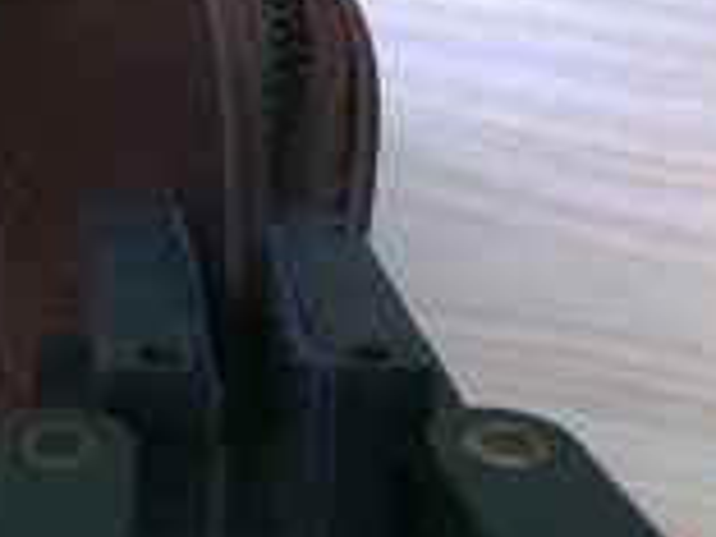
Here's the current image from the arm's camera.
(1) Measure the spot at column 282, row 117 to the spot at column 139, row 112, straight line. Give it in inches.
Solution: 0.6 inches
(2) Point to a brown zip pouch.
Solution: column 149, row 135
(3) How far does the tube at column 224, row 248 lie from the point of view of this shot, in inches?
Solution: Tube not found
